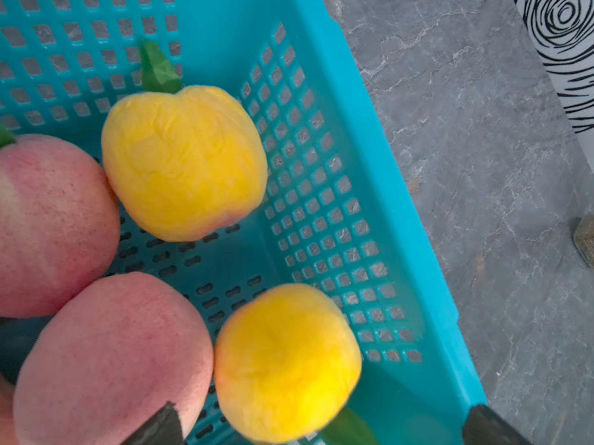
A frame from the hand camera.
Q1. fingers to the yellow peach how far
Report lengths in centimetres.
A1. The yellow peach is located 4.2 centimetres from the end effector's fingertips.

